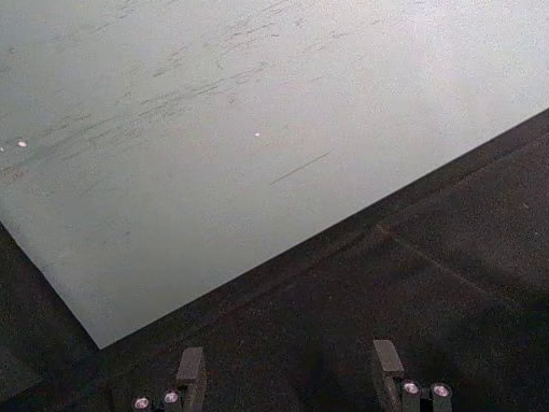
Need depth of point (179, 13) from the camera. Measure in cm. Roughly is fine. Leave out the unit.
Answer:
61
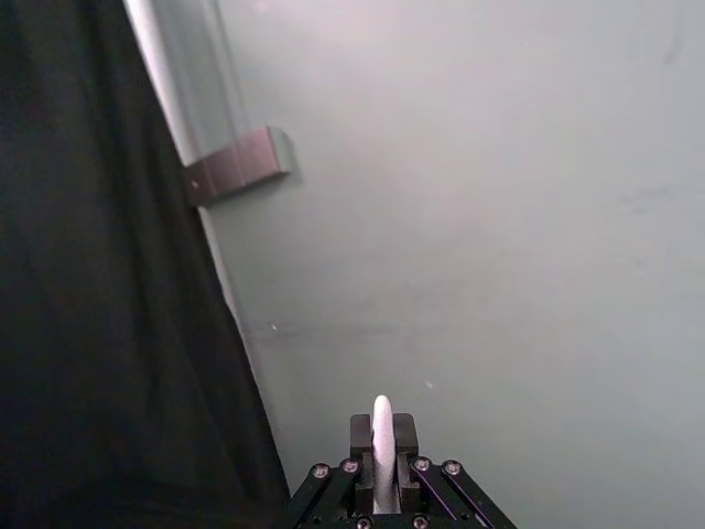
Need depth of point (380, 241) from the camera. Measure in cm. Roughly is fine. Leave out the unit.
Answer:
77
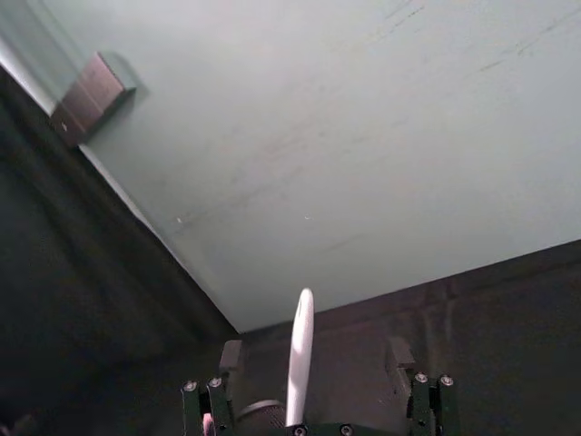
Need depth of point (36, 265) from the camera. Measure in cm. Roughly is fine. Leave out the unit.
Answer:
83
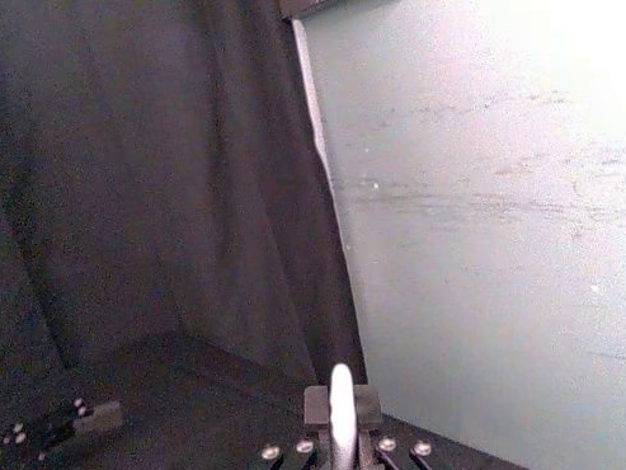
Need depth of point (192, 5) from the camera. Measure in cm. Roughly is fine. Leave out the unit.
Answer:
78
